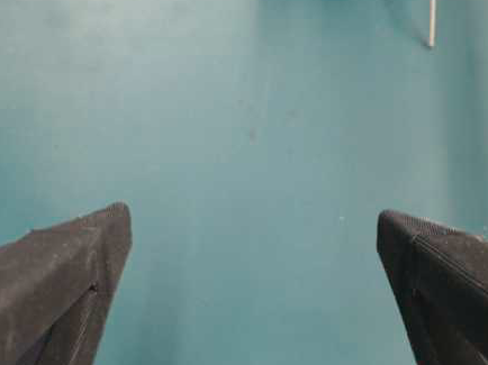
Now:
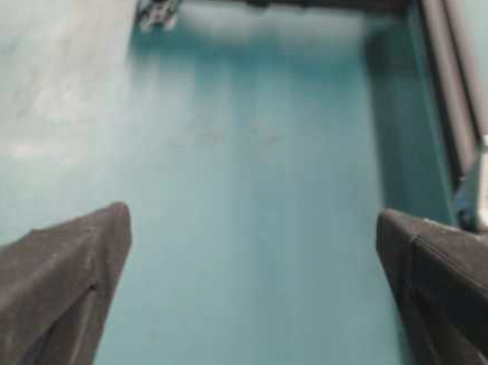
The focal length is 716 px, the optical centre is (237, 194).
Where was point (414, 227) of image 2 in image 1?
on the gripper
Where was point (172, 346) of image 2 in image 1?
[271, 148]
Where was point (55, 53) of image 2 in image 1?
out of view
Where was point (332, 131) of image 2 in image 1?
out of view
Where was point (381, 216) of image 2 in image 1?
on the gripper
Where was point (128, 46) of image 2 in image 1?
out of view
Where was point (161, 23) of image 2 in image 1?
out of view
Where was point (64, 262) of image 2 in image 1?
on the gripper
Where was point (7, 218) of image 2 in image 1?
out of view
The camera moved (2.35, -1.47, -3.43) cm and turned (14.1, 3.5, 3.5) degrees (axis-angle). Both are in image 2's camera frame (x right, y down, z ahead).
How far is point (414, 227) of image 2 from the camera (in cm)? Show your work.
Same point in image 1: it moves with the camera, so can't triangulate
Estimated depth ~ 14.4 cm
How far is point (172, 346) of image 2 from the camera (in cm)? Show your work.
Same point in image 1: (271, 148)
Lens distortion: small
Corrected for the turn = (271, 148) rotated by (-14.1, -3.5, -3.5) degrees = (230, 325)
Shift in x = 230 - 172 = 58 px
Pixels from centre = 230 - 237 = -7 px
Depth = (focal length * move right - pixels from centre * move ahead) / shift = (716 * 2.35 - (-7) * (-3.43)) / 58 = (1682.6 - 24.01) / 58 = 1658.59 / 58 = 28.6 cm
